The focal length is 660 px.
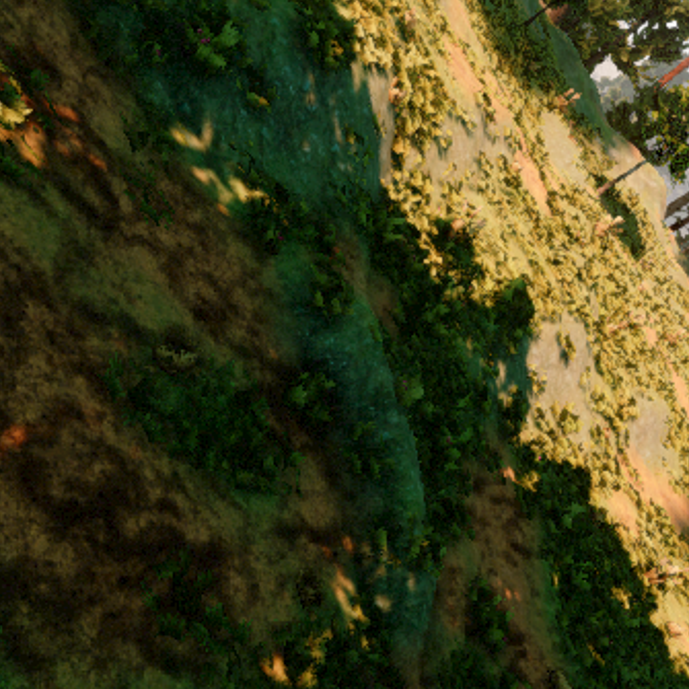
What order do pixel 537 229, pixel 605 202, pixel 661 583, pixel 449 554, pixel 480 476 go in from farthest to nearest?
1. pixel 605 202
2. pixel 537 229
3. pixel 661 583
4. pixel 480 476
5. pixel 449 554

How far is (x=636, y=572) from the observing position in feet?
46.5

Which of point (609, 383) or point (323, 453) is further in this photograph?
point (609, 383)

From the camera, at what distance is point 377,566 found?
781cm

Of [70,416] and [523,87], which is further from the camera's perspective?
[523,87]

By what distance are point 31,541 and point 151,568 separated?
109 centimetres

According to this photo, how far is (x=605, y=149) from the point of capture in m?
36.2

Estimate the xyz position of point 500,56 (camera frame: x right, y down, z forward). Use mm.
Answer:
(4935, -9109, 23823)

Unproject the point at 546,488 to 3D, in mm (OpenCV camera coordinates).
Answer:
(4165, 3106, 13908)

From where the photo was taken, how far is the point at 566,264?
58.0ft

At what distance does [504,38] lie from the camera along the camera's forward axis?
2511cm

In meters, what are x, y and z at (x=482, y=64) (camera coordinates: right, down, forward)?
(3.40, -6.93, 18.59)

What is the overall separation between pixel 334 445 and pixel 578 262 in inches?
466

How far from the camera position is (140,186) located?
23.8 ft

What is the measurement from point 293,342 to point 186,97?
3.35 metres

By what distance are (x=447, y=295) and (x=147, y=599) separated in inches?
361

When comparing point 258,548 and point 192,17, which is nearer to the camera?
point 258,548

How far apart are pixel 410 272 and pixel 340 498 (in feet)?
18.1

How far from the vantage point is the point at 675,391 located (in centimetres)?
2375

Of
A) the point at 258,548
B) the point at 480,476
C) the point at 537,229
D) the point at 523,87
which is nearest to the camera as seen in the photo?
the point at 258,548

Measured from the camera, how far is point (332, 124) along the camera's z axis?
34.7 feet

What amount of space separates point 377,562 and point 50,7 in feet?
23.5

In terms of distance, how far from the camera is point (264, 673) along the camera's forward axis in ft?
18.3
